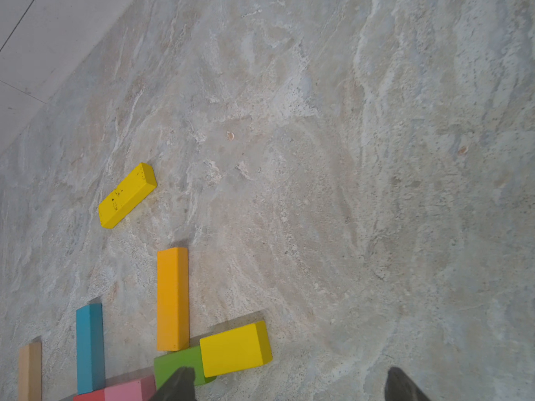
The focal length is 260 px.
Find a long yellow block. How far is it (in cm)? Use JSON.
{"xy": [171, 258], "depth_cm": 26.4}
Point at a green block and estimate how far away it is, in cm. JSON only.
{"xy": [186, 358], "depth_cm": 23.6}
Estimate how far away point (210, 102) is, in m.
0.289
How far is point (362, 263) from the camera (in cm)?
19.3
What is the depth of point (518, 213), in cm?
15.7
